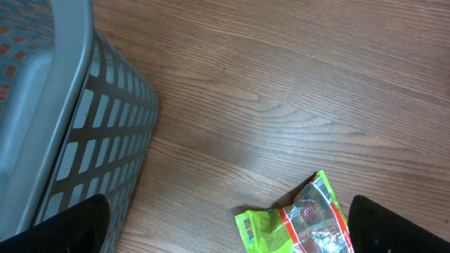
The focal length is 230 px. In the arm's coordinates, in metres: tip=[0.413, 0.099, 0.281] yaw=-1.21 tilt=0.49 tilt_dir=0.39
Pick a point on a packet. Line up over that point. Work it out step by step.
Packet: pixel (304, 228)
Where the gripper would land: (228, 154)
Error right in the image ≈ 0.113 m
Error up in the image ≈ -0.106 m
Image right, in the arm's axes = (cos(yaw), sin(yaw)) = (cos(-1.21), sin(-1.21)) = (0.353, -0.936)
Image up, in the arm's axes = (-sin(yaw), cos(yaw)) = (0.936, 0.353)
Move = error right × image right + error up × image up = 0.113 × (0.353, -0.936) + (-0.106) × (0.936, 0.353) = (-0.059, -0.143) m
Goal = tip + move = (0.413, 0.099) + (-0.059, -0.143) = (0.354, -0.044) m
Distance to move = √((-0.059)² + (-0.143)²) = 0.155 m
Lined up to begin with (within 0.02 m)? 0.155 ≥ 0.02, so no
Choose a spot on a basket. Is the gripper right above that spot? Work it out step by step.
Basket: pixel (79, 102)
Where the gripper would land: (228, 154)
Error right in the image ≈ -0.072 m
Error up in the image ≈ 0.046 m
Image right, in the arm's axes = (cos(yaw), sin(yaw)) = (cos(-1.21), sin(-1.21)) = (0.353, -0.936)
Image up, in the arm's axes = (-sin(yaw), cos(yaw)) = (0.936, 0.353)
Move = error right × image right + error up × image up = -0.072 × (0.353, -0.936) + 0.046 × (0.936, 0.353) = (0.018, 0.084) m
Goal = tip + move = (0.413, 0.099) + (0.018, 0.084) = (0.431, 0.183) m
Distance to move = √(0.018² + 0.084²) = 0.086 m
Lined up (within 0.02 m)? 0.086 ≥ 0.02, so no
